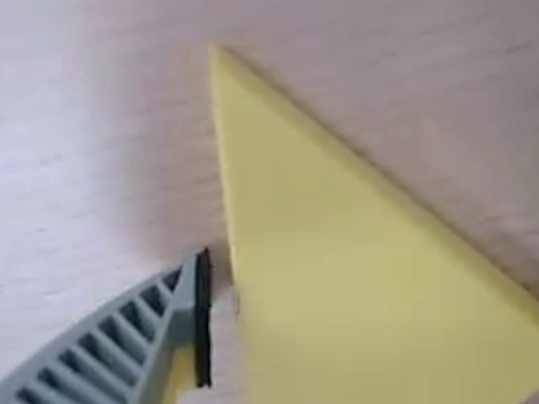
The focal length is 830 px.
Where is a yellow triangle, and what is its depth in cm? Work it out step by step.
Position in the image: (390, 342)
Edges: (240, 319), (522, 288)
Apparent size = sqrt((522 - 240)^2 + (319 - 288)^2) = 284 px
Physical size ≈ 4.1 cm
Depth = focal length * physical size / apparent size = 830 * 4.1 / 284 = 12.0 cm
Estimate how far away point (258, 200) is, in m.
0.113
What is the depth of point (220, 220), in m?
0.118
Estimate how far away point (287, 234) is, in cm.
11.5
